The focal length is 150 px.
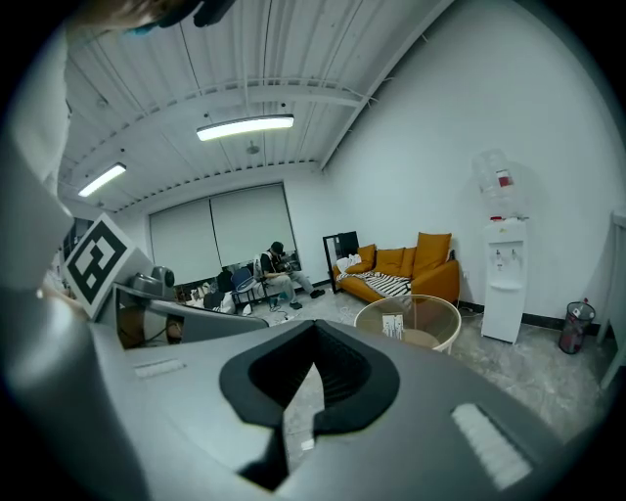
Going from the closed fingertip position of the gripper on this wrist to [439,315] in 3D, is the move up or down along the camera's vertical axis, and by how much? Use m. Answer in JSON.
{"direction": "down", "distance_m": 0.358}

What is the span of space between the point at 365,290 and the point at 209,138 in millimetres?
2518

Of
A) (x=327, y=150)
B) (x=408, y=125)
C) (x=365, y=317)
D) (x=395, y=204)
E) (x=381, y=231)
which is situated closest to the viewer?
(x=365, y=317)

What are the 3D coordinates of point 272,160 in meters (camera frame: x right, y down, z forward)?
(-0.876, -1.799, 2.748)

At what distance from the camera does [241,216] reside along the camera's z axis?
294.8cm

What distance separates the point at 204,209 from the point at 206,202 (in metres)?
0.18

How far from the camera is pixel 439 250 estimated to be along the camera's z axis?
1077 mm

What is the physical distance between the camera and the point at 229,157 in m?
2.18

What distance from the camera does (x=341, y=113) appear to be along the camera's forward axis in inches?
69.13

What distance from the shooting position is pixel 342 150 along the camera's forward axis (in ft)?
7.73

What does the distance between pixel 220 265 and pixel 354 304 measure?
2732mm

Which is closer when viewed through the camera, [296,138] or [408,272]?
[408,272]

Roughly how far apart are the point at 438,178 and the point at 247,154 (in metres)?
2.85

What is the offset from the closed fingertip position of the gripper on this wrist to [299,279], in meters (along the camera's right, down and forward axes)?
(-0.255, 0.510, 2.460)

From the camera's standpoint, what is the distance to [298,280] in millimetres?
2570

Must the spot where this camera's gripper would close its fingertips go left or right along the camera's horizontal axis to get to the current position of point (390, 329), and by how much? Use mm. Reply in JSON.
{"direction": "right", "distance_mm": 349}

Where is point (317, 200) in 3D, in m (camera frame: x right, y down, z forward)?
(0.061, -1.042, 3.144)

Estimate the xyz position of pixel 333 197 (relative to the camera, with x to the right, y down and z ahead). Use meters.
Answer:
(0.410, -1.125, 3.176)

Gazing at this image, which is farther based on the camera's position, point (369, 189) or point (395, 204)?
point (369, 189)

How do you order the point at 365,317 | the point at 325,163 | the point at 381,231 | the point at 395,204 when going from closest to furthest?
the point at 365,317
the point at 395,204
the point at 381,231
the point at 325,163

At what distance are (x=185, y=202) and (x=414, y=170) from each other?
405.4 centimetres

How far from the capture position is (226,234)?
2.87m

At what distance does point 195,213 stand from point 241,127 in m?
2.37

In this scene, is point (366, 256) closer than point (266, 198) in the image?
Yes

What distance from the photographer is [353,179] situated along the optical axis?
2311 millimetres

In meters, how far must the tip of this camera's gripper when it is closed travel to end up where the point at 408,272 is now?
1.61

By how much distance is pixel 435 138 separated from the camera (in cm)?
90.6
